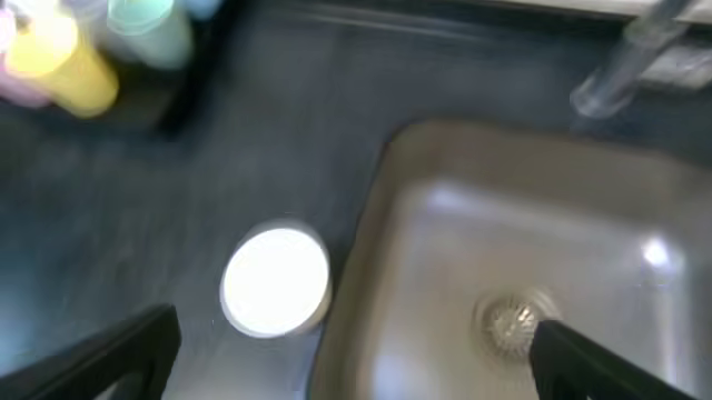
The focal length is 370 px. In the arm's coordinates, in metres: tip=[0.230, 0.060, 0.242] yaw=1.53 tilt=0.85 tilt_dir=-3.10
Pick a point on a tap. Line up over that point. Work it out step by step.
Tap: pixel (629, 62)
Where the gripper would land: (379, 335)
Error right in the image ≈ 0.237 m
Error up in the image ≈ 0.250 m
Image right, in the arm's axes = (cos(yaw), sin(yaw)) = (cos(1.53), sin(1.53)) = (0.041, 0.999)
Image up, in the arm's axes = (-sin(yaw), cos(yaw)) = (-0.999, 0.041)
Move = error right × image right + error up × image up = 0.237 × (0.041, 0.999) + 0.250 × (-0.999, 0.041) = (-0.240, 0.247) m
Goal = tip + move = (0.230, 0.060) + (-0.240, 0.247) = (-0.010, 0.307) m
Distance to move = √((-0.240)² + 0.247²) = 0.344 m
Lined up before the move (within 0.02 m)? 0.344 ≥ 0.02, so no
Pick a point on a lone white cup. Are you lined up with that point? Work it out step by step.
Lone white cup: pixel (276, 280)
Where the gripper would land: (379, 335)
Error right in the image ≈ -0.074 m
Error up in the image ≈ 0.036 m
Image right, in the arm's axes = (cos(yaw), sin(yaw)) = (cos(1.53), sin(1.53)) = (0.041, 0.999)
Image up, in the arm's axes = (-sin(yaw), cos(yaw)) = (-0.999, 0.041)
Move = error right × image right + error up × image up = -0.074 × (0.041, 0.999) + 0.036 × (-0.999, 0.041) = (-0.039, -0.072) m
Goal = tip + move = (0.230, 0.060) + (-0.039, -0.072) = (0.191, -0.012) m
Distance to move = √((-0.039)² + (-0.072)²) = 0.082 m
Lined up (within 0.02 m)? 0.082 ≥ 0.02, so no
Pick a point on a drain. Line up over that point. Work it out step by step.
Drain: pixel (508, 322)
Where the gripper would land: (379, 335)
Error right in the image ≈ 0.112 m
Error up in the image ≈ 0.013 m
Image right, in the arm's axes = (cos(yaw), sin(yaw)) = (cos(1.53), sin(1.53)) = (0.041, 0.999)
Image up, in the arm's axes = (-sin(yaw), cos(yaw)) = (-0.999, 0.041)
Move = error right × image right + error up × image up = 0.112 × (0.041, 0.999) + 0.013 × (-0.999, 0.041) = (-0.008, 0.112) m
Goal = tip + move = (0.230, 0.060) + (-0.008, 0.112) = (0.222, 0.172) m
Distance to move = √((-0.008)² + 0.112²) = 0.112 m
Lined up before the move (within 0.02 m)? 0.112 ≥ 0.02, so no
